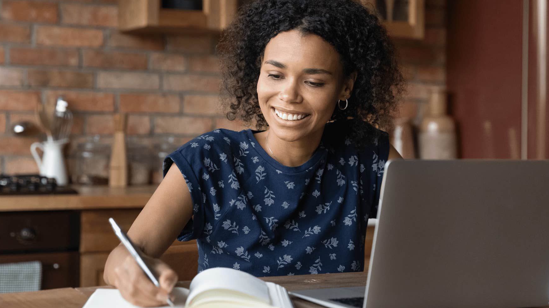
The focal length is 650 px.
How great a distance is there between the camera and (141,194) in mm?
2197

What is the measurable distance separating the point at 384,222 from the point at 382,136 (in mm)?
867

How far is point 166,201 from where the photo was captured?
1.29m

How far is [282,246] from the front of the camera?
4.59ft

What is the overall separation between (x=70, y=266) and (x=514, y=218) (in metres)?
1.64

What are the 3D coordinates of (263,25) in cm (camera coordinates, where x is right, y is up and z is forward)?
(-3, 30, 148)

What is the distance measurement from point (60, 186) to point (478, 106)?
185 cm

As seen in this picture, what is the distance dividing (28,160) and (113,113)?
382 millimetres

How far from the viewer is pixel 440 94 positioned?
10.1 ft

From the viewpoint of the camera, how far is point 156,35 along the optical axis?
2759 millimetres

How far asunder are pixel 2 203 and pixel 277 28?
1.12m

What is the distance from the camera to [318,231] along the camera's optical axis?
1.42 metres

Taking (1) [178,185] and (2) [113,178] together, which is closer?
(1) [178,185]

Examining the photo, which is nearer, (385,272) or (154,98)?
(385,272)

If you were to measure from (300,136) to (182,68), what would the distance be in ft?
4.95

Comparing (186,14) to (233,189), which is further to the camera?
(186,14)

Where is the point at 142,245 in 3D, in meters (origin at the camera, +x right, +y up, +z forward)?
(-0.24, -0.16, 1.17)

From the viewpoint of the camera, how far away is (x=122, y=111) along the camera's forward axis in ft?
8.95

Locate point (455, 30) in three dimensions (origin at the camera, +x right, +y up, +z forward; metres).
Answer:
(0.88, 0.60, 3.13)

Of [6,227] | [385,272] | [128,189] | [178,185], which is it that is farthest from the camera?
[128,189]

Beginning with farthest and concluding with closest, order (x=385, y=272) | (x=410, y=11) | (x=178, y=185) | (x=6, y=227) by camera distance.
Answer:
(x=410, y=11)
(x=6, y=227)
(x=178, y=185)
(x=385, y=272)

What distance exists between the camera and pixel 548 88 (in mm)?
2423

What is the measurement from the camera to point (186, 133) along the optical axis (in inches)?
111
